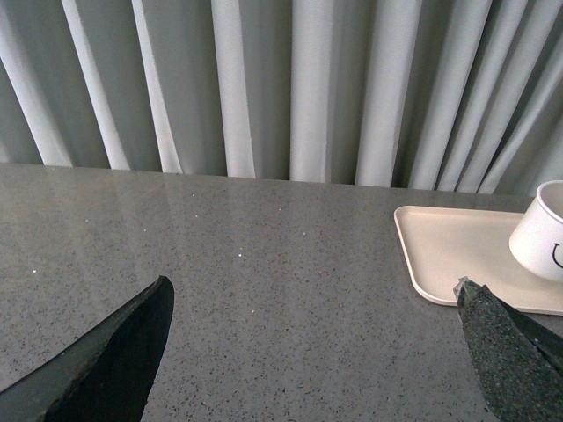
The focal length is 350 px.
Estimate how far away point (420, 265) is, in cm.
47.6
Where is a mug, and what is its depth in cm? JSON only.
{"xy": [541, 232], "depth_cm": 38.2}
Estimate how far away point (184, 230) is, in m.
0.547
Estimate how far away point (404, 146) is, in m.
0.675
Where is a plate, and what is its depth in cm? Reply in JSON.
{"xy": [440, 251], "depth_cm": 50.6}
